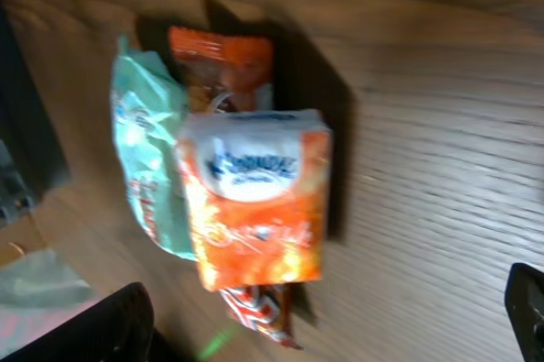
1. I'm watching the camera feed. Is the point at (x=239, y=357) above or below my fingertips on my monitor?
In the photo, the point at (x=239, y=357) is below the fingertips.
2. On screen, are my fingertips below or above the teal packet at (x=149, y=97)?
The fingertips appear below the teal packet at (x=149, y=97) in the image.
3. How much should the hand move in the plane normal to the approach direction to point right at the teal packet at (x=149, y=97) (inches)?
To line the gripper up with the teal packet at (x=149, y=97) in its own frame, it should move 2.9 inches to the left and 1.5 inches up.
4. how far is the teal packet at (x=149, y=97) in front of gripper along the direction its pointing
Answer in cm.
8.1 centimeters forward.
